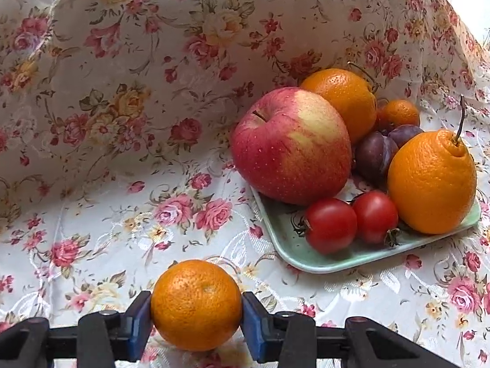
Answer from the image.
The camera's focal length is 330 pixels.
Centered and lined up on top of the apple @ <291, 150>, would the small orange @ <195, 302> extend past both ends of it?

no

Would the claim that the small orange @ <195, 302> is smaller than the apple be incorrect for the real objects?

no

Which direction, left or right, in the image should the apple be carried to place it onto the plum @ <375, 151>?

right

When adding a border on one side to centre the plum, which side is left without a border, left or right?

left

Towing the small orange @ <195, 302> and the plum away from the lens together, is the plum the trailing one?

no

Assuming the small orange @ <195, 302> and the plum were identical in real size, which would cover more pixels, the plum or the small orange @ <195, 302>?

the small orange

